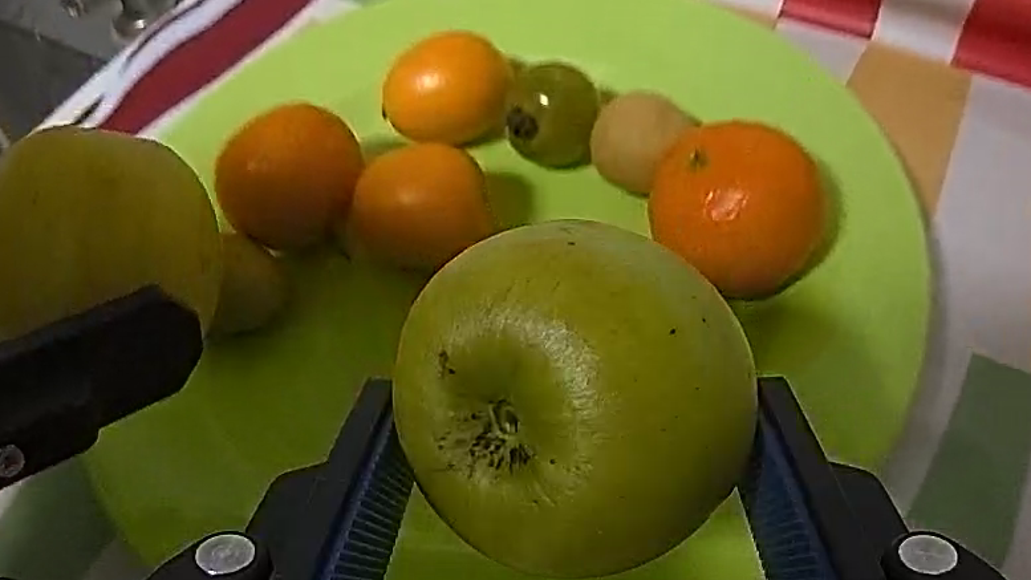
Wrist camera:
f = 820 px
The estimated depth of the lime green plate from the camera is 165 millimeters.
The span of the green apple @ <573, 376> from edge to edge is 47 millimeters.
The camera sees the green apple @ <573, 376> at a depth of 94 millimeters.
